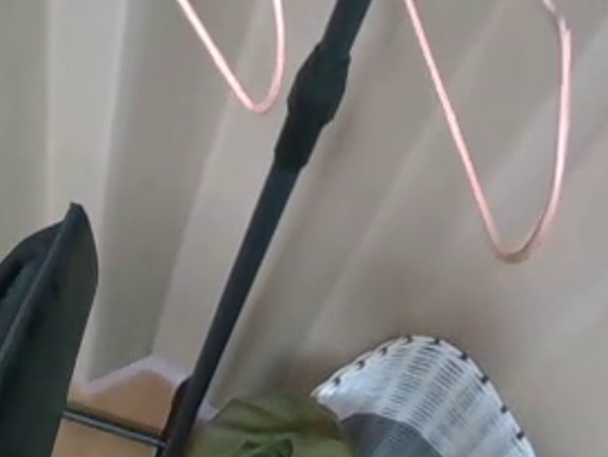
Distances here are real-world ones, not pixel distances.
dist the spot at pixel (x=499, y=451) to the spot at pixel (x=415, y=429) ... 0.134 m
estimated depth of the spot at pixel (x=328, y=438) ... 0.651 m
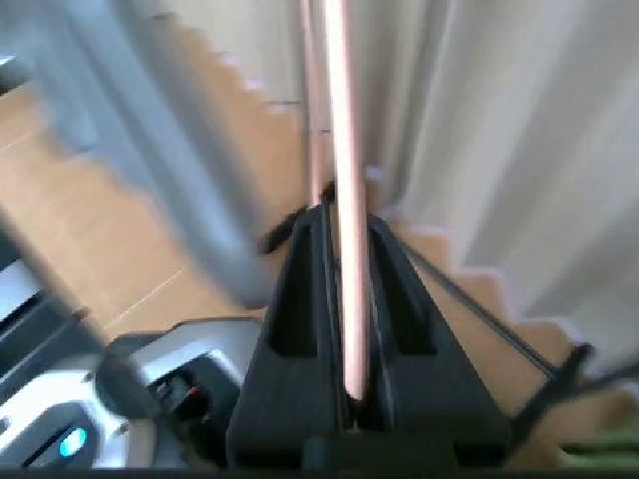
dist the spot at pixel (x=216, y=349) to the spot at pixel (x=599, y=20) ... 0.812 m
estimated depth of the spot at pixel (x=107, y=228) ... 1.298 m
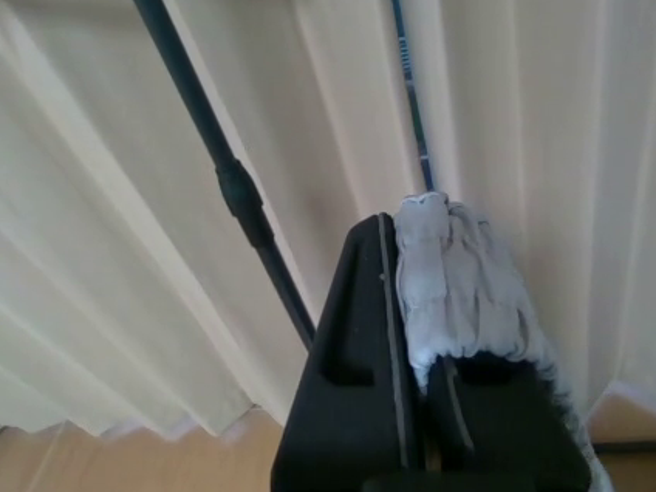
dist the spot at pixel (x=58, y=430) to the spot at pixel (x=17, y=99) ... 1.083 m
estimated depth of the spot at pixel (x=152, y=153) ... 0.706 m
